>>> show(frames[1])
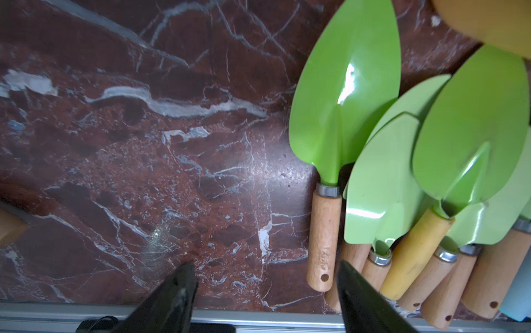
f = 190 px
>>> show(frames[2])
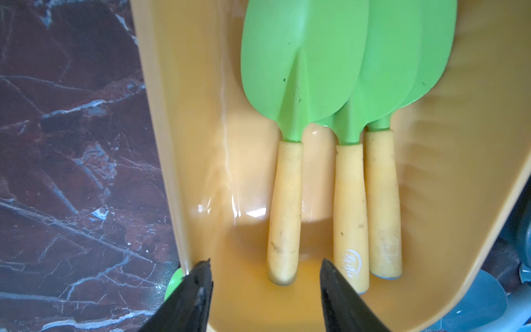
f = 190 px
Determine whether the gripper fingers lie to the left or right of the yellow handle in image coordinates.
Left
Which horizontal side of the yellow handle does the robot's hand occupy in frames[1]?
Left
